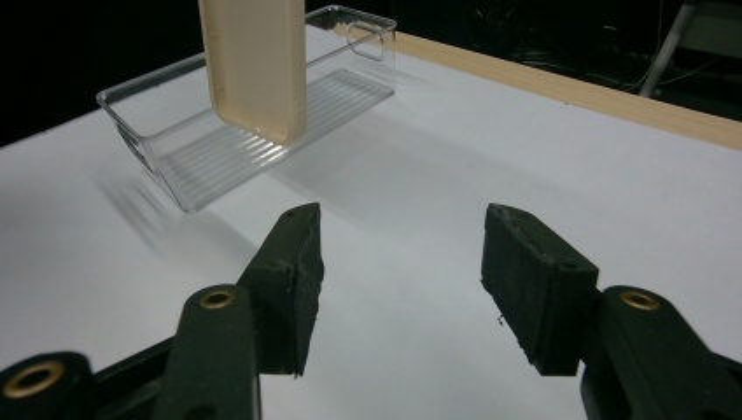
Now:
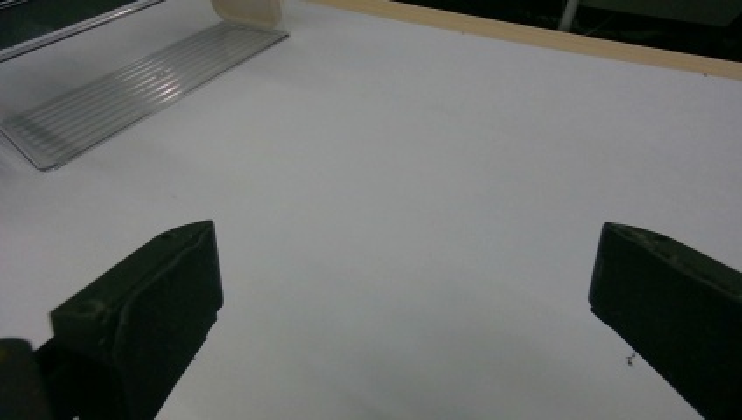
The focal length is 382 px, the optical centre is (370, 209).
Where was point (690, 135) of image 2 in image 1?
out of view
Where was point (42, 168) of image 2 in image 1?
[186, 210]
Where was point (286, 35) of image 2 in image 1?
[392, 92]
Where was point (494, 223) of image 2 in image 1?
hidden
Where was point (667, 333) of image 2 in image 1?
on the gripper
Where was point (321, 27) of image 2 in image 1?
[424, 85]
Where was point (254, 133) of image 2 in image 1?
[365, 196]
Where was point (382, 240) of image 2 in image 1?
[487, 326]
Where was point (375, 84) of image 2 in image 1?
[478, 155]
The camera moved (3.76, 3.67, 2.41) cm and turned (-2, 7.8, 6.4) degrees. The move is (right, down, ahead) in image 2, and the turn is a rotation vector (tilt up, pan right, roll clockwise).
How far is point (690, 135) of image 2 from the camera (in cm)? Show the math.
Same point in image 1: out of view, so can't triangulate
Depth by eye: about 24.9 cm
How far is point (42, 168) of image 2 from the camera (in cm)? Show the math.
Same point in image 1: (186, 210)
Lens distortion: small
Without the rotation = (186, 210) rotated by (2, -7.8, -6.4) degrees = (118, 221)
Disparity in x = 118 - 42 = 76 px
Pixels from centre = 118 - 370 = -252 px
Depth = (focal length * move right - pixels from centre * move ahead) / disparity = (382 * 3.76 - (-252) * 2.41) / 76 = (1436.32 - (-607.32)) / 76 = 2043.64 / 76 = 26.9 cm
